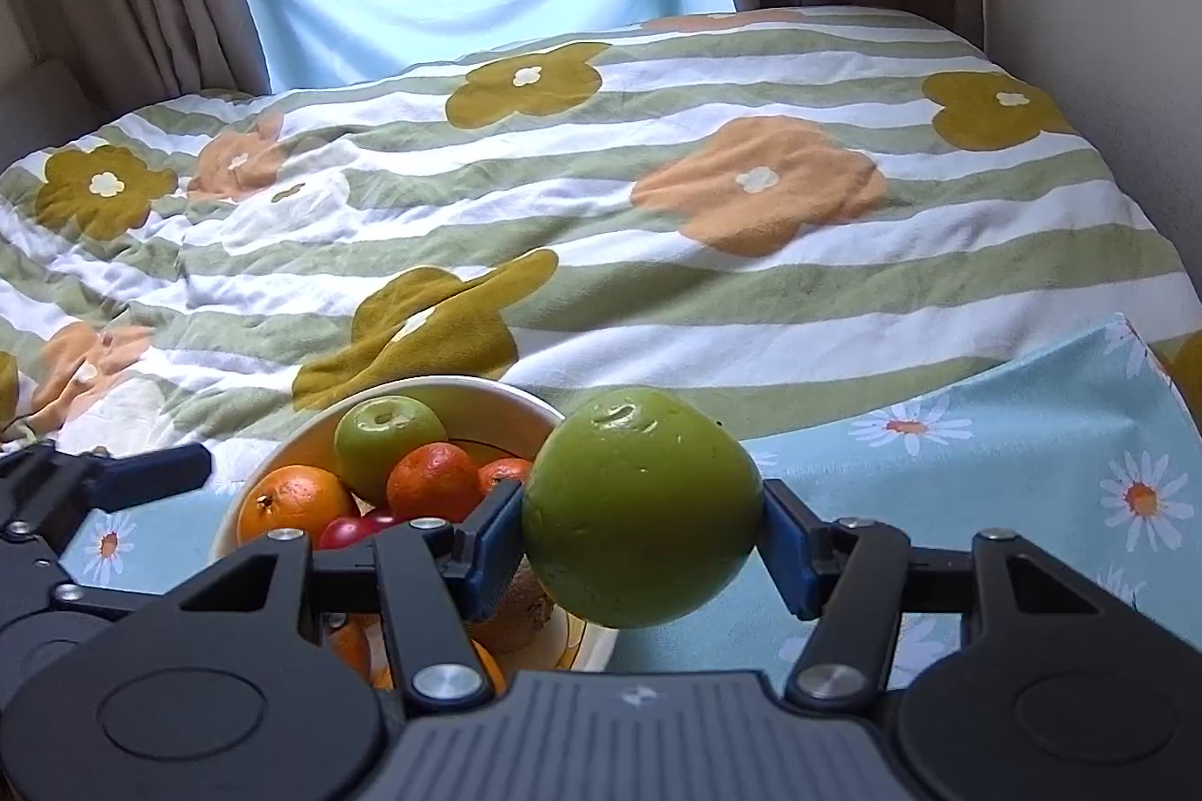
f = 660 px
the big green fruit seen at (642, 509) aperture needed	1.8 in.
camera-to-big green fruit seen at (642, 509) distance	4.5 in.
